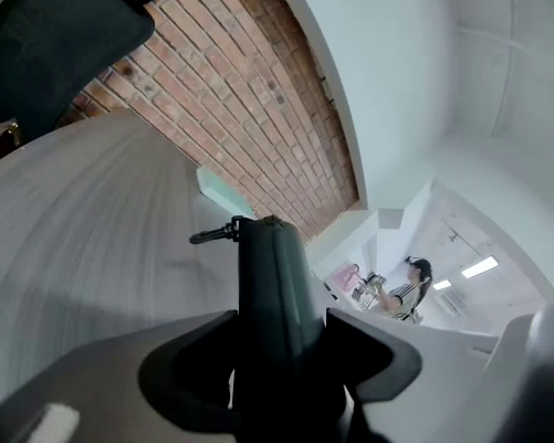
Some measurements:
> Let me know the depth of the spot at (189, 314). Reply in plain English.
Approximately 15.7 cm.
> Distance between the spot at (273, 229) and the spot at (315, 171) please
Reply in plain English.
Straight line: 94.2 cm.
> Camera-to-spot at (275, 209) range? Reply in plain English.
Roughly 100.6 cm from the viewpoint.
